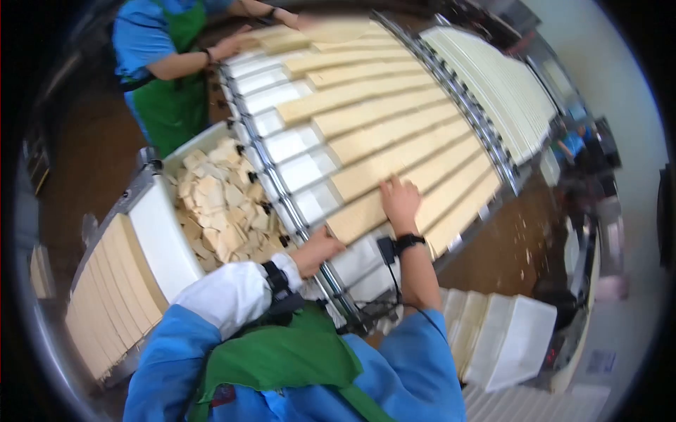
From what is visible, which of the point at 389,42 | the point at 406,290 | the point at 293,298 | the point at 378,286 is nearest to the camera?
the point at 293,298

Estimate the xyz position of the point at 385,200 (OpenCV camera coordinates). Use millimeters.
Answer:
(100, -43, 536)

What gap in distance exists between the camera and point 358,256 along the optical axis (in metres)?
0.581

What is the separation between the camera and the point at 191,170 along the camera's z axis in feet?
2.281

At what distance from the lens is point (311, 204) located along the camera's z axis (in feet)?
1.883

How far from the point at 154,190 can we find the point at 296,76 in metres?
0.591

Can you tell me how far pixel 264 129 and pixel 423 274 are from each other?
0.575 meters

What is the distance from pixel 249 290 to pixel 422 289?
32.3 centimetres

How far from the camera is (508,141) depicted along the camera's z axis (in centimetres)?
99.5

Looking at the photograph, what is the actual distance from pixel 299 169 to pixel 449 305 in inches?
36.68

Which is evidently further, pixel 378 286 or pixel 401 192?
pixel 378 286

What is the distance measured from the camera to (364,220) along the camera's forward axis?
550 millimetres

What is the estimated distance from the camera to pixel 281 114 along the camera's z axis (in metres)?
0.564

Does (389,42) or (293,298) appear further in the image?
(389,42)

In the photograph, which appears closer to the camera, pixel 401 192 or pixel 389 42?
pixel 401 192

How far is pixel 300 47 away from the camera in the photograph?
62.0cm

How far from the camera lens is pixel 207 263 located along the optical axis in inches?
24.58

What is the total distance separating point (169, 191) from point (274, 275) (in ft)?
2.064

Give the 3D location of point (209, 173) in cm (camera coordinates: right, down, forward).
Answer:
(-48.8, -16.1, 65.5)

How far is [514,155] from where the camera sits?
38.49 inches

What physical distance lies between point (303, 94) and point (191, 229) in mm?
593

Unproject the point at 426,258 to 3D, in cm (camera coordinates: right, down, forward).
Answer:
(17.5, 8.6, 44.0)

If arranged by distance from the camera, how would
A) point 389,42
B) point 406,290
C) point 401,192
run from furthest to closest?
point 389,42 > point 401,192 > point 406,290
